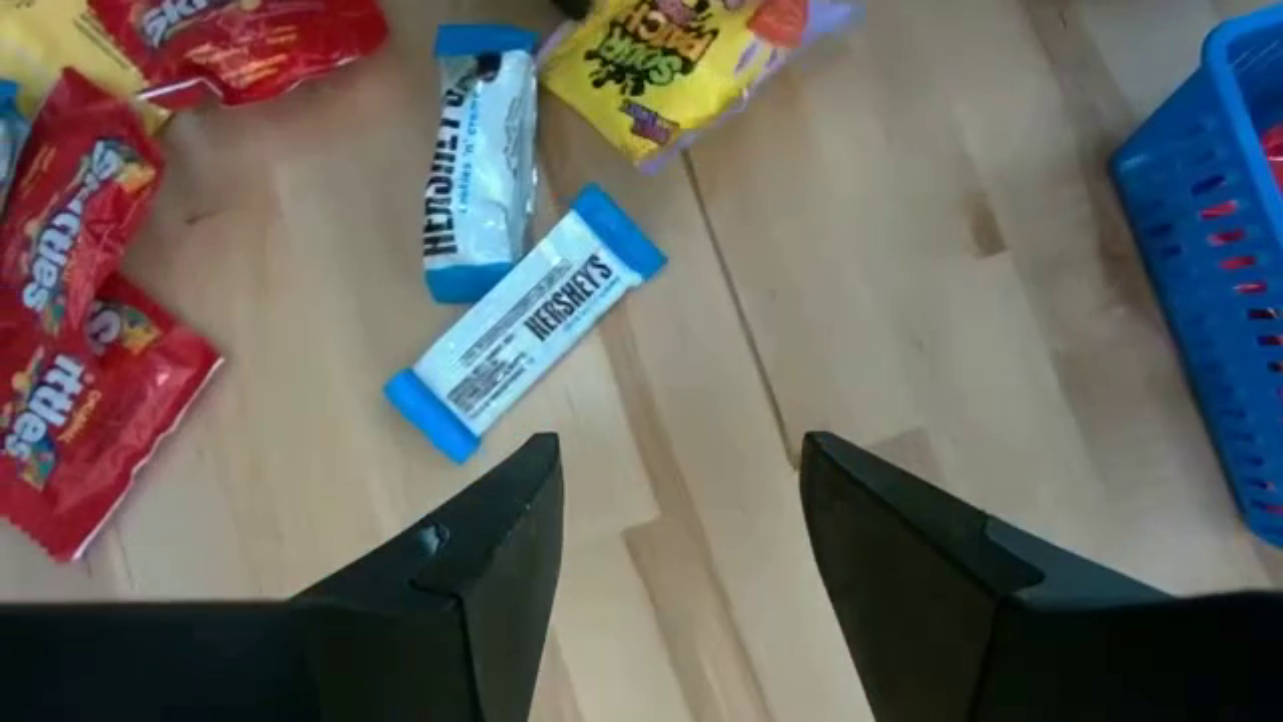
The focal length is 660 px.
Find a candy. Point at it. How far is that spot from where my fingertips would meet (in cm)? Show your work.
Where the fingertips would meet: at (702, 471), depth ≈ 10.9 cm
Candy: at (594, 257), depth ≈ 19.9 cm
Forward = object depth - fingertip depth = 19.9 - 10.9 = 9.0 cm
Right of the fingertips ≈ -2.4 cm
Down from the fingertips ≈ -4.9 cm
Distance = sqrt(forward^2 + right^2 + down^2) = sqrt(9.0^2 + (-2.4)^2 + (-4.9)^2) = 10.5 cm
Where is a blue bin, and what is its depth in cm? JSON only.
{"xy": [1187, 169], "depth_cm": 16.8}
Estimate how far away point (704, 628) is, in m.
0.202
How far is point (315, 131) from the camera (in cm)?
21.8
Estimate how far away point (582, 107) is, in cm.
20.3
